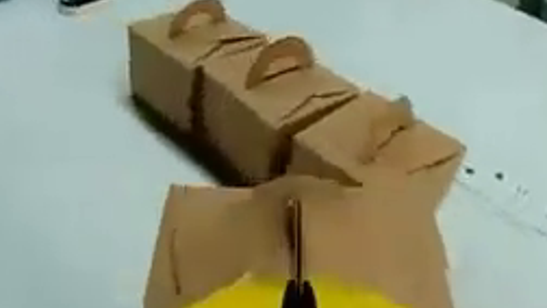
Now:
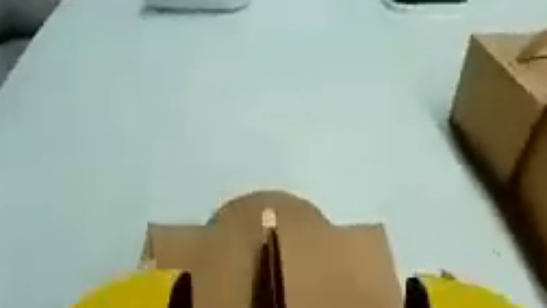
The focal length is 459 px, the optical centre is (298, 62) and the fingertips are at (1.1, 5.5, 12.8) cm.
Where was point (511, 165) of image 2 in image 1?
[188, 119]
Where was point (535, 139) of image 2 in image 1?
[198, 95]
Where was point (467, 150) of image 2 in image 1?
[153, 116]
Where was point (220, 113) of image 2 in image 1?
out of view
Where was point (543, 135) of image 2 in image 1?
[203, 90]
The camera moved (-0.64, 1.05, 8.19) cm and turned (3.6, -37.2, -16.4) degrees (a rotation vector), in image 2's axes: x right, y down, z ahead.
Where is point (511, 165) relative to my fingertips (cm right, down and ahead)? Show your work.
Same point in image 1: (188, 119)
Lens distortion: too large to triangulate
Depth ≈ 29.1 cm
Right of the camera ≈ 14.9 cm
Down from the camera ≈ 7.2 cm
Offset = (right, down, depth) - fingertips = (14.9, 7.2, 29.1) - (1.1, 5.5, 12.8) = (13.8, 1.7, 16.3) cm
Between the fingers? no
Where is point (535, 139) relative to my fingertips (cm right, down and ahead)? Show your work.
Same point in image 1: (198, 95)
Lens distortion: too large to triangulate
Depth ≈ 27.3 cm
Right of the camera ≈ 15.7 cm
Down from the camera ≈ 5.1 cm
Offset = (right, down, depth) - fingertips = (15.7, 5.1, 27.3) - (1.1, 5.5, 12.8) = (14.6, -0.4, 14.5) cm
Between the fingers? no
